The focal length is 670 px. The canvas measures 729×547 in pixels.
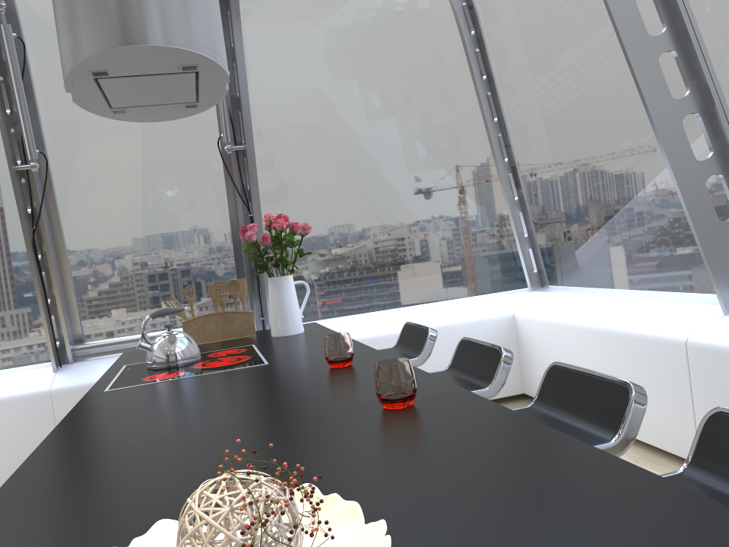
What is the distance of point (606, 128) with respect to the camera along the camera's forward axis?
379 centimetres

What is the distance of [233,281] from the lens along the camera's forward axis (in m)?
3.42

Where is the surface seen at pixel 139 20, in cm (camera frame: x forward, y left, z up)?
(209, 70, 79)

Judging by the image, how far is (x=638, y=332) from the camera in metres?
3.38

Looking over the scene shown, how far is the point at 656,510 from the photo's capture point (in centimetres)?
83

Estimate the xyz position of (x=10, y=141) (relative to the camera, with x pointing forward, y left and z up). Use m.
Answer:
(3.88, 2.04, 0.76)

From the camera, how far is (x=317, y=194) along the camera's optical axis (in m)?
4.69

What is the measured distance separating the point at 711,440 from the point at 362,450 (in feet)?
2.06

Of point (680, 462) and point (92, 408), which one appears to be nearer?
point (92, 408)

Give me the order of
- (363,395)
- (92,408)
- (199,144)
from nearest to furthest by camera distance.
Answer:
(363,395) < (92,408) < (199,144)

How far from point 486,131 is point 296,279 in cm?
169

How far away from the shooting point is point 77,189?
4273mm

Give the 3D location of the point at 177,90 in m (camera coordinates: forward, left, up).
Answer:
(2.67, 0.74, 0.72)

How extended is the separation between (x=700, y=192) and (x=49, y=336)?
3735 mm

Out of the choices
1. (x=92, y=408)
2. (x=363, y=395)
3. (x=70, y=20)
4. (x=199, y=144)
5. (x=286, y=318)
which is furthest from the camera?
(x=199, y=144)

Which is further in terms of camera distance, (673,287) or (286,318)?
(673,287)

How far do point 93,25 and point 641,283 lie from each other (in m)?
3.35

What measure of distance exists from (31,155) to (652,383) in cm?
360

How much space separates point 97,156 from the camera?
13.9 feet

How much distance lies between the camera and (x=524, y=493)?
3.09 feet

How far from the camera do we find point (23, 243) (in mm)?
4281

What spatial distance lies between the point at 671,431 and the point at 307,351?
6.04ft

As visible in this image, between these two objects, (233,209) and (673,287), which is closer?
(673,287)
